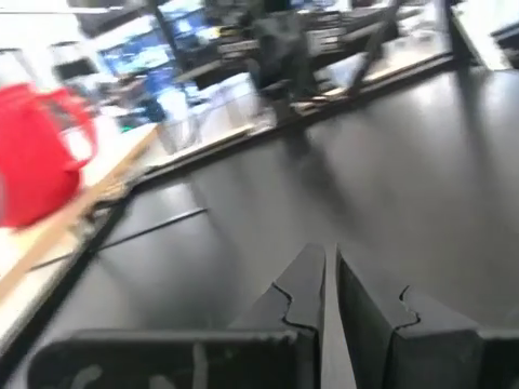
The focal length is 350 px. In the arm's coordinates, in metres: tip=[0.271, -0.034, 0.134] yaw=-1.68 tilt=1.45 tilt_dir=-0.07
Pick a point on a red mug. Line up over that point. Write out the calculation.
Red mug: pixel (14, 151)
Where the gripper would land: below the image
Error right in the image ~ -0.204 m
Error up in the image ~ 0.143 m
Image right, in the arm's axes = (cos(yaw), sin(yaw)) = (cos(-1.68), sin(-1.68)) = (-0.109, -0.994)
Image up, in the arm's axes = (-sin(yaw), cos(yaw)) = (0.994, -0.109)
Move = error right * image right + error up * image up = -0.204 * (-0.109, -0.994) + 0.143 * (0.994, -0.109) = (0.164, 0.187) m
New position = tip + move = (0.271, -0.034) + (0.164, 0.187) = (0.435, 0.153) m
Length of the move = sqrt(0.164**2 + 0.187**2) = 0.249 m
Already lined up (within 0.02 m)? 0.249 >= 0.02, so no
